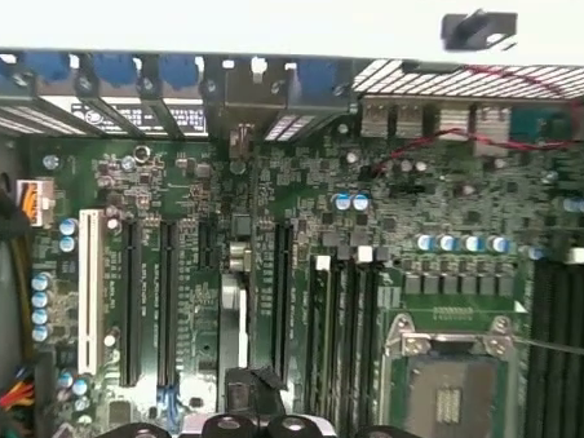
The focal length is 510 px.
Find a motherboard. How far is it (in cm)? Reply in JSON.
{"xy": [365, 270], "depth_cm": 27.4}
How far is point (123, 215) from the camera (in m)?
0.28
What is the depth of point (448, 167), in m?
0.28
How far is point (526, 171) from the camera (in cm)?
27.7
